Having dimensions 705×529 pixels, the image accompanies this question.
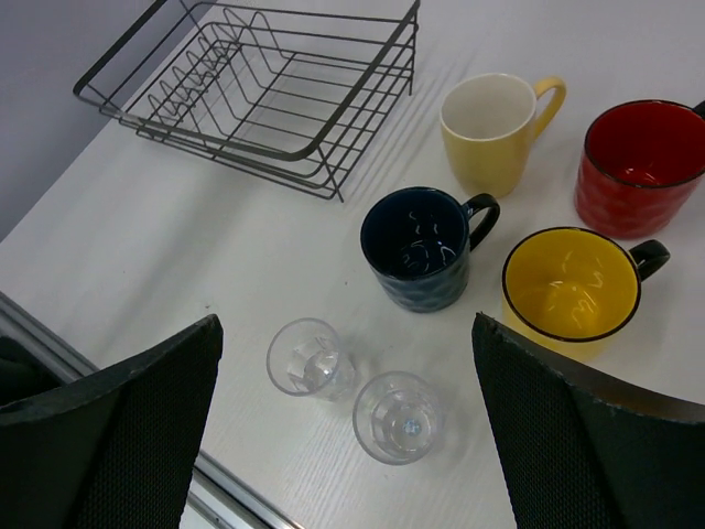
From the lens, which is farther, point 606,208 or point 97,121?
point 97,121

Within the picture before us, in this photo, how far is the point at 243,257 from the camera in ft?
1.624

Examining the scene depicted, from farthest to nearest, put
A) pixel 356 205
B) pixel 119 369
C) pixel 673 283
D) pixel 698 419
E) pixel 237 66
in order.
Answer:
pixel 237 66 > pixel 356 205 > pixel 673 283 > pixel 119 369 > pixel 698 419

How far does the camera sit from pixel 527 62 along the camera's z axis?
0.515m

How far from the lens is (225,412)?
414 millimetres

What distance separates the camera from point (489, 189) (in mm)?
417

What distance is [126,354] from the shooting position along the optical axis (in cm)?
47.9

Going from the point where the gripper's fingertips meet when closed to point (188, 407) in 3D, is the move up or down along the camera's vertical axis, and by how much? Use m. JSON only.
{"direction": "down", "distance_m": 0.018}

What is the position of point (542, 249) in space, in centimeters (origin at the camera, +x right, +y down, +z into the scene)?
(14.7, -1.2, 32.9)

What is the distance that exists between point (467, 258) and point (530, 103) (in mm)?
144

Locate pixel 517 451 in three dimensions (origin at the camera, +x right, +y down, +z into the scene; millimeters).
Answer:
(43, 47, 109)

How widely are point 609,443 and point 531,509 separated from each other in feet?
0.138

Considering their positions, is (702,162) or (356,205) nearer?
(702,162)

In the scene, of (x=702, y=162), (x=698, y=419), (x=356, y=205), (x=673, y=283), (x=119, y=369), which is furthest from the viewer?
(x=356, y=205)

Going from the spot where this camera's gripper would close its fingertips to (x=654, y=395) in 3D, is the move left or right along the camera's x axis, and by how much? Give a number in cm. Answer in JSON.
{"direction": "right", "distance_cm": 5.9}

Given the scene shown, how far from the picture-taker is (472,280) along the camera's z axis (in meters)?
0.407

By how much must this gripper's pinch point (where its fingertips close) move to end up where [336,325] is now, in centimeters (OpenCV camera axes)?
(-1.2, 3.8, 27.5)

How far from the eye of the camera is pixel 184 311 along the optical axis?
1.586ft

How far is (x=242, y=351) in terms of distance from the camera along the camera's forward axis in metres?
0.440

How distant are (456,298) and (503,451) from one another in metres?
0.282

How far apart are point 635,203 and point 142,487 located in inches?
14.67

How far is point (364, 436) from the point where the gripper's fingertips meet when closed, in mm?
254

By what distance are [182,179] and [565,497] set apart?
59.7 cm

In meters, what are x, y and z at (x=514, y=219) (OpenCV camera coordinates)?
(0.162, -0.045, 0.424)

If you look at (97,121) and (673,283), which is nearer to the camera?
(673,283)

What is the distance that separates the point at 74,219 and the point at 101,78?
28.2 centimetres

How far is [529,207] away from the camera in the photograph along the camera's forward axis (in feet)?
1.397
